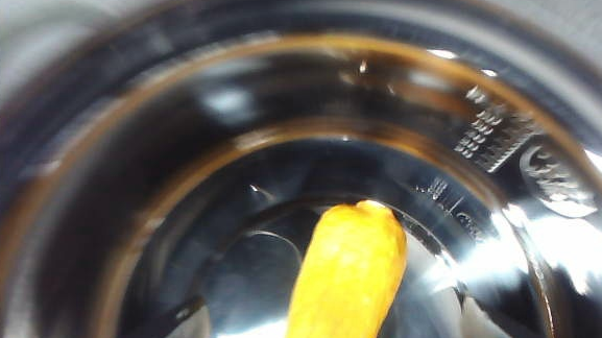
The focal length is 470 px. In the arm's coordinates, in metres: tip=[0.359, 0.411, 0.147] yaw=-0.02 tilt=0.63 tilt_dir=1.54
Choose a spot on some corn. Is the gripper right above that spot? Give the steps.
Corn: at (332, 329)
Where the gripper would land: (332, 313)
Gap right in the picture ≈ 0.000 m
Gap up in the picture ≈ -0.005 m
Picture right, in the arm's axes = (cos(yaw), sin(yaw)) = (cos(-0.02), sin(-0.02)) = (1.000, -0.020)
Picture up, in the arm's axes = (-sin(yaw), cos(yaw)) = (0.020, 1.000)
Move = gap right · picture right + gap up · picture up = 0.000 · (1.000, -0.020) + (-0.005) · (0.020, 1.000) = (0.000, -0.005) m
Target = tip + move = (0.359, 0.411) + (0.000, -0.005) = (0.359, 0.406) m
Distance to move = √(0.000² + (-0.005)²) = 0.005 m
Lined up (within 0.02 m)? 0.005 < 0.02, so yes
